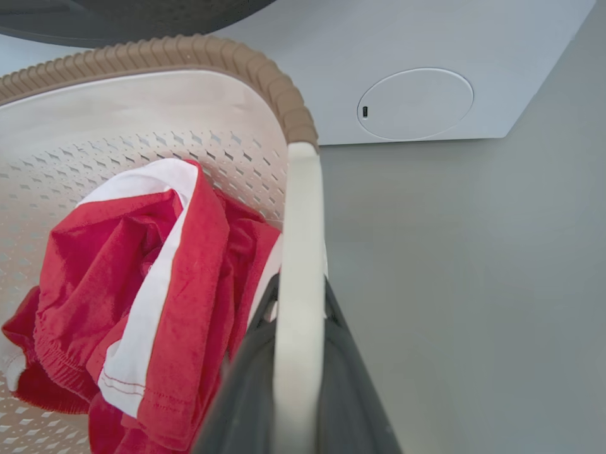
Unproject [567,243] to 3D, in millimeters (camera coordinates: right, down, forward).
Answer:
(193, 12, 227)

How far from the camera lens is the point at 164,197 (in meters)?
0.195

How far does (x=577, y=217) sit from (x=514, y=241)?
0.049 m

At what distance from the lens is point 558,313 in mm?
215

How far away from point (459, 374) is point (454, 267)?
75 mm

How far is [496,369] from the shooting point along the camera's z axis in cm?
21.3

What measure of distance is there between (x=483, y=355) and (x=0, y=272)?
1.189ft

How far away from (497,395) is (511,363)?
0.93 inches

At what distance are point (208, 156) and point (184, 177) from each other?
0.066ft

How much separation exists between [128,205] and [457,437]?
0.874ft

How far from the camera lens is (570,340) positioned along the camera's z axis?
0.209 m

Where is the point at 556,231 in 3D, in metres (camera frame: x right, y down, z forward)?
(0.188, 0.004, 0.231)

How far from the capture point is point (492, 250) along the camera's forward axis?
0.237 m

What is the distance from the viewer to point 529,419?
20.1 cm

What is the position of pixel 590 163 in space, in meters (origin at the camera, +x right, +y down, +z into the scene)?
(0.224, -0.049, 0.240)

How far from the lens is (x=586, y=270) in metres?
0.219

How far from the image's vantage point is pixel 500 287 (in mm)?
229

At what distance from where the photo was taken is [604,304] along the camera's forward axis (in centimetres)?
21.1
